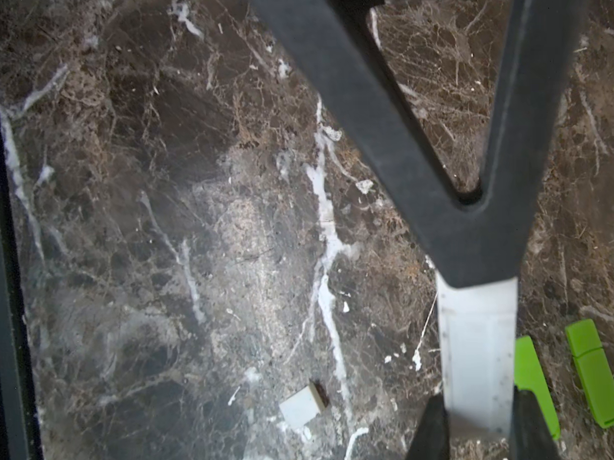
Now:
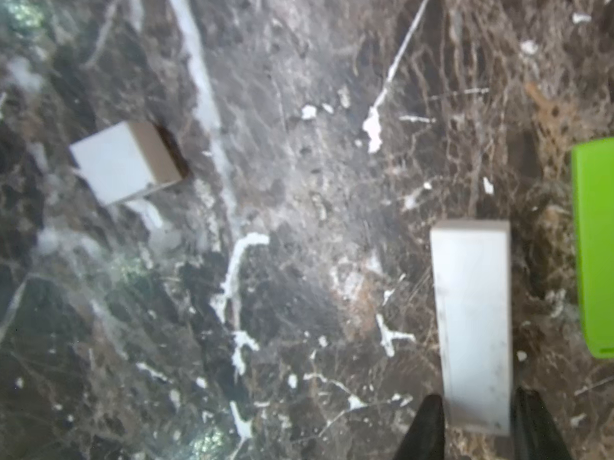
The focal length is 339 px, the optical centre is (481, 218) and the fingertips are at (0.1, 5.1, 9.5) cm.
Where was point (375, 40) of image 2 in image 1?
[415, 322]
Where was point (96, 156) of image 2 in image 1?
[290, 406]
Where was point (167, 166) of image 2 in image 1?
[320, 403]
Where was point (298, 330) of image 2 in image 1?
out of view
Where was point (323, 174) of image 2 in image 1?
[395, 386]
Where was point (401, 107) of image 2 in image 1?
[428, 346]
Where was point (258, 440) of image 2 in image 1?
out of view
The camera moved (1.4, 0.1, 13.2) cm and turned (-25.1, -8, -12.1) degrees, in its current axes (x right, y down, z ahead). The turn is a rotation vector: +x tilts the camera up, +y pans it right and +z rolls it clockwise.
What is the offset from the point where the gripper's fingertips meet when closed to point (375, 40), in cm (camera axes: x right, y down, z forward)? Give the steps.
Match in image 1: (415, 322)
Lens distortion: small, but non-square pixels can throw off triangulation
Depth ≈ 8.6 cm
Right of the camera ≈ -2.7 cm
Down from the camera ≈ -4.2 cm
From the fingertips = (right, down, depth) − fingertips = (-2.7, -4.2, 8.6) − (0.1, 5.1, 9.5) = (-2.8, -9.3, -0.9) cm
Between the fingers? no
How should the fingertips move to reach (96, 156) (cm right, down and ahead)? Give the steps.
Match in image 1: (290, 406)
Lens distortion: small
With the camera's turn undone = (290, 406) rotated by (25.1, 8, 12.1) degrees = (349, 205)
Shift in x = 349 − 96 = 253 px
Pixels from centre = 349 − 481 = -132 px
Depth = (focal length × move right − pixels from centre × move ahead) / shift = (339 × 1.4 − (-132) × 13.2) / 253 = (474.6 − (-1742.4)) / 253 = 2217 / 253 = 8.8 cm
Right of the camera = (x − centre x) × depth / focal length = (96 − 481) × 8.8 / 339 = -10.0 cm
Down from the camera = (y − centre y) × depth / focal length = (156 − 218) × 8.8 / 339 = -1.6 cm
From the fingertips = (right, down, depth) − fingertips = (-10.0, -1.6, 8.8) − (0.1, 5.1, 9.5) = (-10.1, -6.7, -0.7) cm
Between the fingers? no
